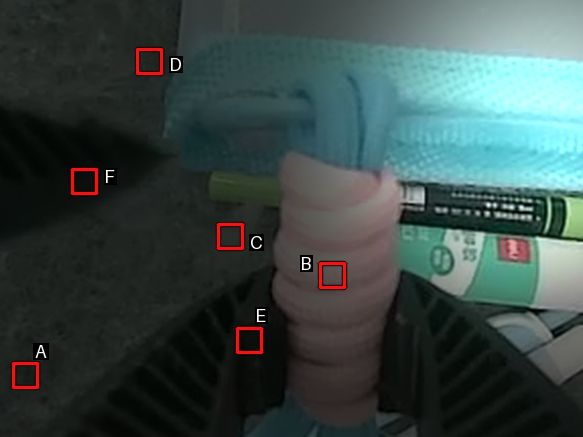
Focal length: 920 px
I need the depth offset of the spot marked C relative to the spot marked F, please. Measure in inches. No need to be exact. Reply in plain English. The offset in depth of the spot marked C relative to the spot marked F is 6 inches.
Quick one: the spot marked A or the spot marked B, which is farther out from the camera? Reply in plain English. Between the spot marked B and the spot marked A, the one lying at greater depth is the spot marked A.
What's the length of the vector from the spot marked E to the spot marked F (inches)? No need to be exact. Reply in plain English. The estimated distance from the spot marked F to the spot marked E is 1 inch.
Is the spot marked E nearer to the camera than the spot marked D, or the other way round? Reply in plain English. Of the spot marked D and the spot marked E, the camera is closer to the spot marked E.
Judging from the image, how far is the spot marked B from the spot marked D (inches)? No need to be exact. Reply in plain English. distance from the spot marked B to the spot marked D is roughly 6 inches
